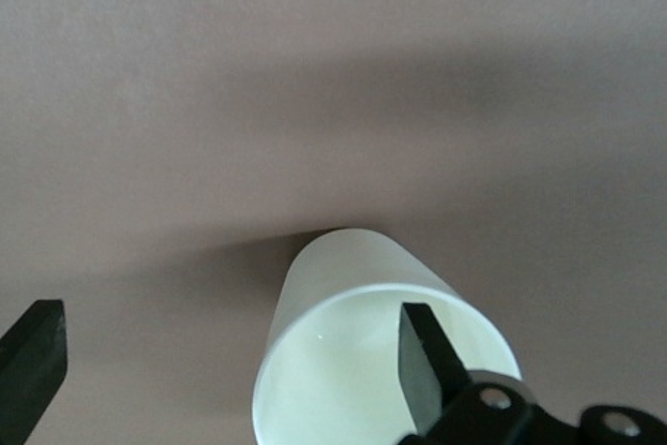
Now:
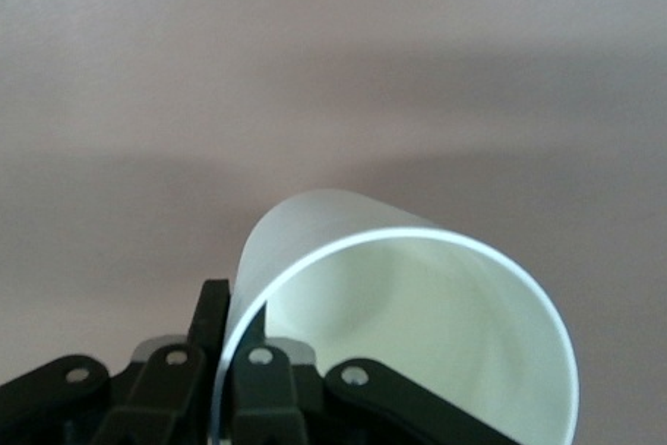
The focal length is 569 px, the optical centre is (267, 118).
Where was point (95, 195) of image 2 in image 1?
[309, 93]
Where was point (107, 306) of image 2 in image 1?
[334, 229]
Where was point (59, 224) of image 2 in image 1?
[268, 135]
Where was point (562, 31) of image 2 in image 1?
out of view
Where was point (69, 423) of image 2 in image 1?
on the gripper
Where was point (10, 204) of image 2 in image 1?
[209, 118]
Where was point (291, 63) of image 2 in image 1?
out of view
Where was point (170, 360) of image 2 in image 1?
on the gripper
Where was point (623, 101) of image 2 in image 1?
out of view
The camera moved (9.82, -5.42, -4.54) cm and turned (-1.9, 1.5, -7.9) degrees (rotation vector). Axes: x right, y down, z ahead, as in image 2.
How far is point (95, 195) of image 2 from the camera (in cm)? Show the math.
In image 1: (309, 93)
Lens distortion: small
Corrected for the turn = (309, 93) rotated by (1.9, -1.5, 7.9) degrees = (298, 79)
Parallax in x = 298 − 95 = 203 px
Pixels from centre = 298 − 267 = 31 px
Depth = (focal length × move right − pixels from centre × move ahead) ÷ parallax = (569 × 9.82 − 31 × (-4.54)) ÷ 203 = (5587.58 − (-140.74)) ÷ 203 = 5728.32 ÷ 203 = 28.2 cm
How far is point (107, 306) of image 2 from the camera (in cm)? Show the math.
In image 1: (334, 229)
Lens distortion: small
Corrected for the turn = (334, 229) rotated by (1.9, -1.5, 7.9) degrees = (304, 216)
Parallax in x = 304 − 107 = 197 px
Pixels from centre = 304 − 267 = 37 px
Depth = (focal length × move right − pixels from centre × move ahead) ÷ parallax = (569 × 9.82 − 37 × (-4.54)) ÷ 197 = (5587.58 − (-167.98)) ÷ 197 = 5755.56 ÷ 197 = 29.2 cm
